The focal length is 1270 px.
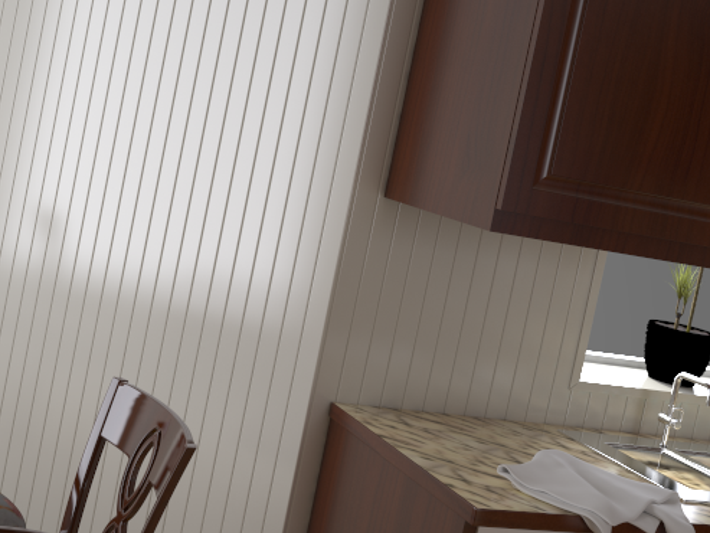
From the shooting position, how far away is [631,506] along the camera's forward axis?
2.31 metres

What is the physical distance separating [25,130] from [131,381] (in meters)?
0.71

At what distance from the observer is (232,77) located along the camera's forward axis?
280 centimetres

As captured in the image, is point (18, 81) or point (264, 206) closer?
point (264, 206)

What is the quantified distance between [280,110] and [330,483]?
0.79 meters

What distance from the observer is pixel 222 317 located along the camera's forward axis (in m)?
2.80

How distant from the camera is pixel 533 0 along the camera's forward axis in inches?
88.1

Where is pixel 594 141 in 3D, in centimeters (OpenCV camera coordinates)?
(43, -22, 230)

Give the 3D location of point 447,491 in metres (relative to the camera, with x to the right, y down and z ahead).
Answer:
(0.16, 0.39, 2.24)

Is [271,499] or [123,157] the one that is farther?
[123,157]

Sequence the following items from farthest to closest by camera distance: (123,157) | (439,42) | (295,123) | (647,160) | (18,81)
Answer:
(18,81)
(123,157)
(295,123)
(439,42)
(647,160)

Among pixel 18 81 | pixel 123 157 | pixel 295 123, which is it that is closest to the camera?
pixel 295 123

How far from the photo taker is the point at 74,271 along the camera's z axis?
3.05 meters

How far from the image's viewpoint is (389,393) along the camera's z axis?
2.76 meters

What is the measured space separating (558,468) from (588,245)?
0.42 m

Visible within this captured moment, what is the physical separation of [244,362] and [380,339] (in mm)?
303

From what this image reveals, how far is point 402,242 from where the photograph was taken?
8.85ft

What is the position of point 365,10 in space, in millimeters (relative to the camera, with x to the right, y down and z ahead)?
(21, -529, 2613)

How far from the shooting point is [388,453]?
8.03 ft

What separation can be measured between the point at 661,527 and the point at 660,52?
851mm

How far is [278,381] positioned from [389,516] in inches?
17.1

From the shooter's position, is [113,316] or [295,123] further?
[113,316]

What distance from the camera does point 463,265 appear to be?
277cm
